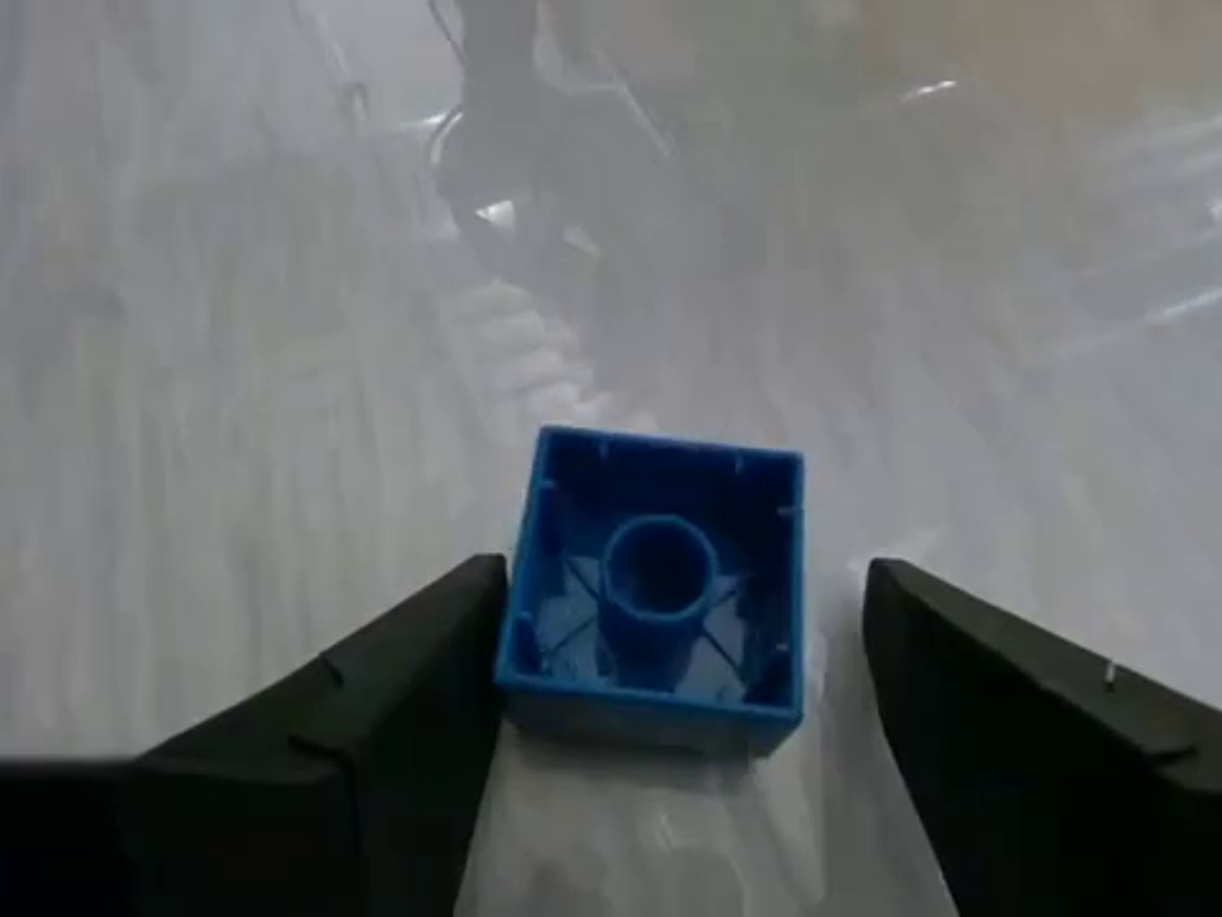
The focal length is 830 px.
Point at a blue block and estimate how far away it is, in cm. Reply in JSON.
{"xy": [650, 632], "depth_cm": 9.4}
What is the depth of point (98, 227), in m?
0.167
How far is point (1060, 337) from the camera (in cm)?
14.8
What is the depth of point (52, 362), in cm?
14.9
